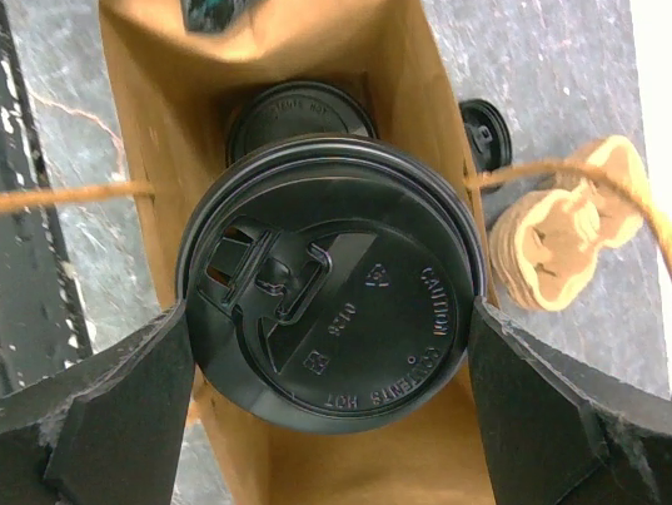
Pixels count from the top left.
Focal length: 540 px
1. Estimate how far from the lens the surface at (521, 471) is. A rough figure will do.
4 in.
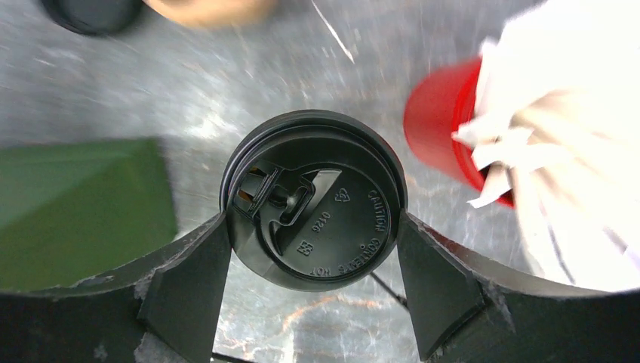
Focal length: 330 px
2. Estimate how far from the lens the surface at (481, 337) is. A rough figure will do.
3 in.
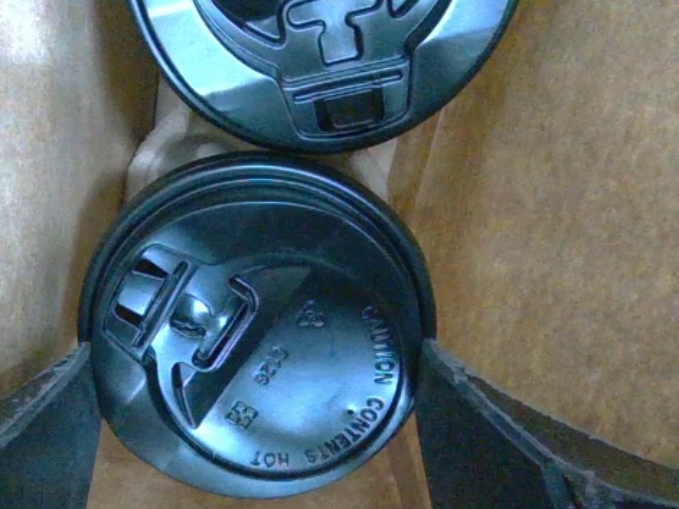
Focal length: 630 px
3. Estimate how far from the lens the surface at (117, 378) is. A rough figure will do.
5 in.
